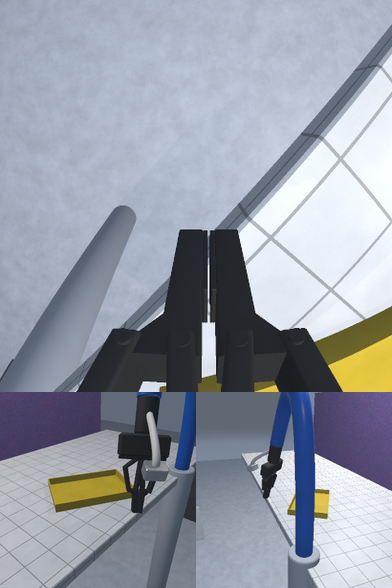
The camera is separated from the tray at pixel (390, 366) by 19 centimeters.
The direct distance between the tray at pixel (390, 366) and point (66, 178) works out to 105 centimeters.
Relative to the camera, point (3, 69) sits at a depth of 91 centimeters.
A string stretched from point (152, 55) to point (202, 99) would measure 22 centimeters.
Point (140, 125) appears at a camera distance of 99 centimeters.
